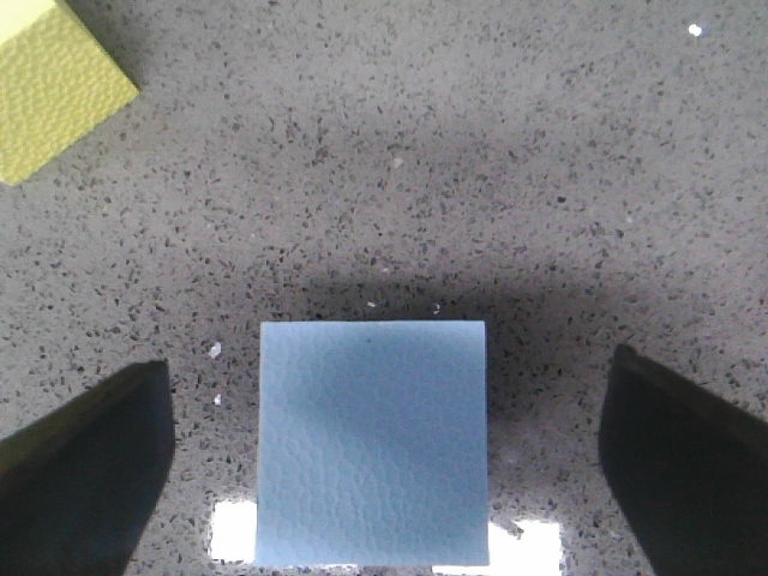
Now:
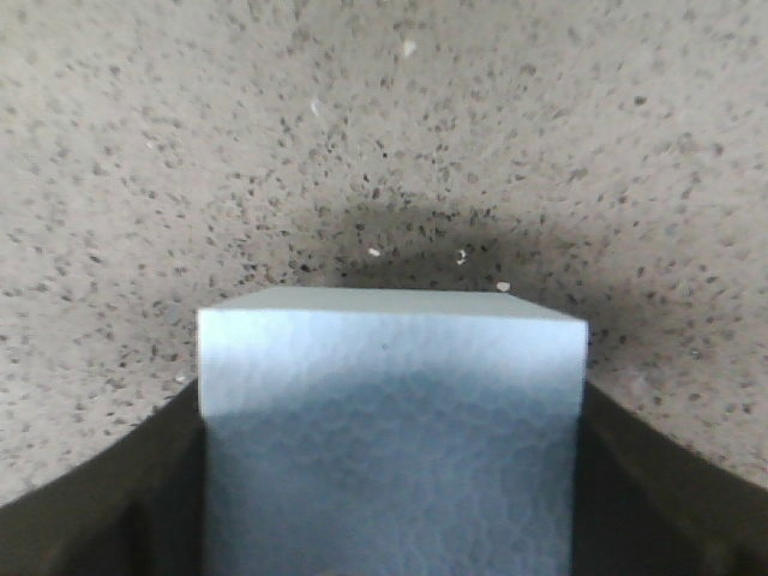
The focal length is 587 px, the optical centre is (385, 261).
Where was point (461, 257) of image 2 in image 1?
[436, 309]
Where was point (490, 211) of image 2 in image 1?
[457, 275]
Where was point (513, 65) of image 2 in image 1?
[471, 174]
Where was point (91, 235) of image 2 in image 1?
[159, 290]
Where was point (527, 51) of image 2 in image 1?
[480, 165]
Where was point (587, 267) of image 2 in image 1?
[530, 316]
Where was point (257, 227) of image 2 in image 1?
[284, 285]
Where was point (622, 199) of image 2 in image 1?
[552, 268]
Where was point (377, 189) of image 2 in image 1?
[374, 258]
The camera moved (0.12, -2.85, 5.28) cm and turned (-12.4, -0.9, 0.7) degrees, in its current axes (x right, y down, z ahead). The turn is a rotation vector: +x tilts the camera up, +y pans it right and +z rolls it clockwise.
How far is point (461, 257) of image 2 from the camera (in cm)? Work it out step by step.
In image 1: (436, 309)
Lens distortion: small
Corrected for the turn = (436, 309) rotated by (12.4, 0.9, -0.7) degrees = (445, 181)
Shift in y = 181 − 257 = -76 px
Pixels from centre = 181 − 261 = -80 px
Depth = (focal length × move down − pixels from centre × move ahead) / shift = (587 × (-2.85) − (-80) × 5.28) / (-76) = (-1672.95 − (-422.4)) / (-76) = -1250.55 / (-76) = 16.5 cm
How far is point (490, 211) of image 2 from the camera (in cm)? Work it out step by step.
In image 1: (457, 275)
Lens distortion: small
Corrected for the turn = (457, 275) rotated by (12.4, 0.9, -0.7) degrees = (467, 145)
Shift in y = 145 − 211 = -66 px
Pixels from centre = 145 − 261 = -116 px
Depth = (focal length × move down − pixels from centre × move ahead) / shift = (587 × (-2.85) − (-116) × 5.28) / (-66) = (-1672.95 − (-612.48)) / (-66) = -1060.47 / (-66) = 16.1 cm
